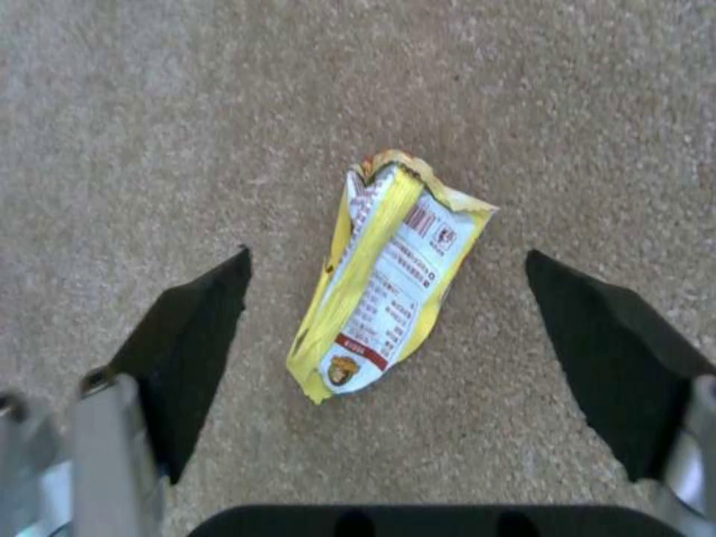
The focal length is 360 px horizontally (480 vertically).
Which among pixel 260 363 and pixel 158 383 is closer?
pixel 158 383

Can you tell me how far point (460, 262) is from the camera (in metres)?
0.172

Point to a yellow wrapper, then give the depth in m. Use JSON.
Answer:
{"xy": [385, 279], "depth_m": 0.170}

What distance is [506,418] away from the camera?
16.6 centimetres

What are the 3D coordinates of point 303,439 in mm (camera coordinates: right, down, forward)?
(-31, 71, 200)

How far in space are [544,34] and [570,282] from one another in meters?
0.112

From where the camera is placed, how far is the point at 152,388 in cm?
7.4

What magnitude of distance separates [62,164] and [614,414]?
361 mm

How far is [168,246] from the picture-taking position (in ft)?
0.789

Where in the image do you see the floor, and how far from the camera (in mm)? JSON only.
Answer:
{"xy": [567, 119], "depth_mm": 164}

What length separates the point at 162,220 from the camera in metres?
0.244

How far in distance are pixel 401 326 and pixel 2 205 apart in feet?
1.130

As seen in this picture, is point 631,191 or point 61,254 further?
point 61,254

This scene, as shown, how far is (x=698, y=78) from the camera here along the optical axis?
0.489 feet

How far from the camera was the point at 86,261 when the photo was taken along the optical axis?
0.264 meters

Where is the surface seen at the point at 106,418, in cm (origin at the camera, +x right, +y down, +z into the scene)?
(-4.7, 2.1, 6.7)

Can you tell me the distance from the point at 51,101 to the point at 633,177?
39.4 centimetres

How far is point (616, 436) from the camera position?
88 millimetres

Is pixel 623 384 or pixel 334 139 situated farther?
pixel 334 139
